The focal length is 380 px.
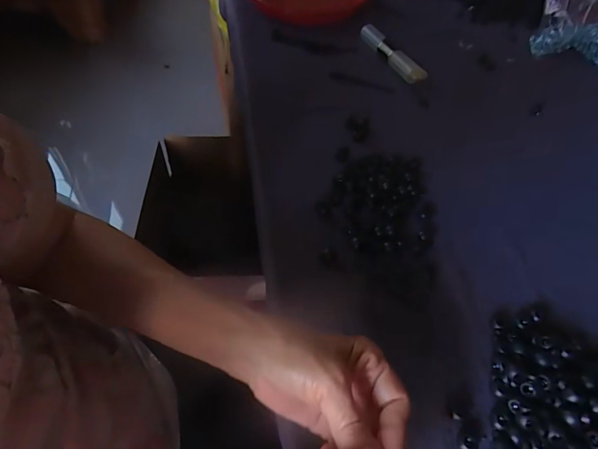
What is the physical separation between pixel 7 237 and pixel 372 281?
30.2cm

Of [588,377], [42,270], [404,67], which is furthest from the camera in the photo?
[404,67]

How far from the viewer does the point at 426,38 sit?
688mm

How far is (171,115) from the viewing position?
1.701 m

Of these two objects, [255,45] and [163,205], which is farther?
[163,205]

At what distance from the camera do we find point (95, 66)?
5.300ft

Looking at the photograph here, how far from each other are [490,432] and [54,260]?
1.176 ft

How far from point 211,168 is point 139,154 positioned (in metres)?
1.056

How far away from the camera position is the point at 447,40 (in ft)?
2.209

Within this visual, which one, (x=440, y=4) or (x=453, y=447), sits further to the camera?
(x=440, y=4)

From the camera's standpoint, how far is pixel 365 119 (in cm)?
53.1

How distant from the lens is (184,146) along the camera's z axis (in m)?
0.868

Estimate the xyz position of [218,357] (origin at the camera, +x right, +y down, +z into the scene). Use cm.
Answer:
(-5.3, 8.9, 25.5)

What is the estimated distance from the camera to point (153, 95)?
1684 mm

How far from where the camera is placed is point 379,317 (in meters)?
0.369

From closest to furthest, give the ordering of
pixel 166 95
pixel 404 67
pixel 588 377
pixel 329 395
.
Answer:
1. pixel 329 395
2. pixel 588 377
3. pixel 404 67
4. pixel 166 95

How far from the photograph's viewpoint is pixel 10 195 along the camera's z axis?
24.4 centimetres

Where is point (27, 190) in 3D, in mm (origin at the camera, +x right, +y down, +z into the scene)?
(-182, -23, 258)

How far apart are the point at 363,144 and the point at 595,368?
0.339m

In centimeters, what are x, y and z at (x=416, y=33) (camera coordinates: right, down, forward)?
(21.6, -35.2, 70.8)

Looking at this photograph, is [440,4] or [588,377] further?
[440,4]

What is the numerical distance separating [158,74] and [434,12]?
1.301m

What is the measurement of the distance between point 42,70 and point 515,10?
1.732m
